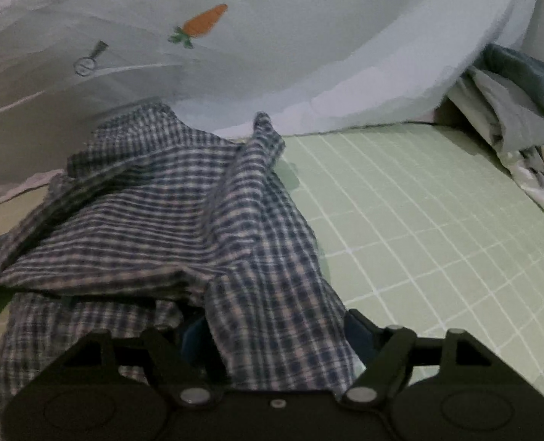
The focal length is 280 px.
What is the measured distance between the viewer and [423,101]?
1.420 ft

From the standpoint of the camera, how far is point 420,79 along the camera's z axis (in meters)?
0.395

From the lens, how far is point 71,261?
166mm

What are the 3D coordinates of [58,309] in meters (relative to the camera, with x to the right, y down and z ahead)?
(-0.144, 0.056, 0.143)

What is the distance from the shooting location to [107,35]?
0.225m

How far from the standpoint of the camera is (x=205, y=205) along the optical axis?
231mm

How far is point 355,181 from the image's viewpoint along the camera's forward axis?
12.65 inches

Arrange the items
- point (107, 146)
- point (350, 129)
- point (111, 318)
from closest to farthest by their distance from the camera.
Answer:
1. point (111, 318)
2. point (107, 146)
3. point (350, 129)

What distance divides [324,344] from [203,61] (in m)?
0.329

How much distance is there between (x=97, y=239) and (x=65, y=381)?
0.513ft

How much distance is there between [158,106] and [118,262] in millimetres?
240

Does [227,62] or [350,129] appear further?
[350,129]

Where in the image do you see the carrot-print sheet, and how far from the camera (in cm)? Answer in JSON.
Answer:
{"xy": [313, 56], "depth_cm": 34.1}

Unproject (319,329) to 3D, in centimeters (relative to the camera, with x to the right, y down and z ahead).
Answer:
(2.5, 5.8, 14.3)

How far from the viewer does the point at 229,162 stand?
0.266 m

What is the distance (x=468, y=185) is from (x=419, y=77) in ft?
0.668

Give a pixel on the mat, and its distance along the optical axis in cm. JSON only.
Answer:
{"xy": [427, 246], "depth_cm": 24.3}

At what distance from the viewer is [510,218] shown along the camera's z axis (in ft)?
0.947
